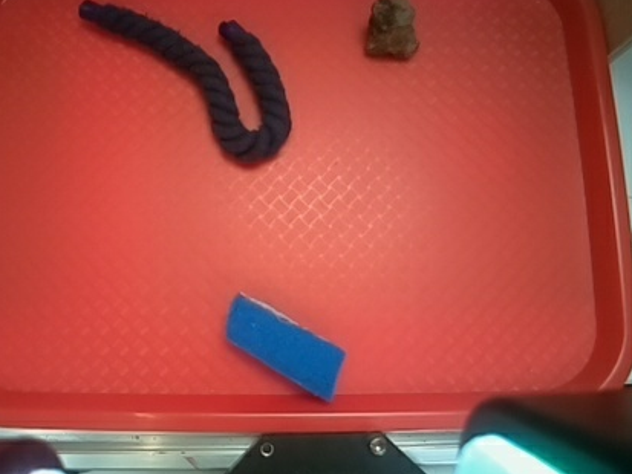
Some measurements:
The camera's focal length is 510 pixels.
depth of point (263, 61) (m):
0.305
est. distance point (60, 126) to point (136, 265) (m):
0.101
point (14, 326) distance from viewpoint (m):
0.280
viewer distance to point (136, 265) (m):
0.292
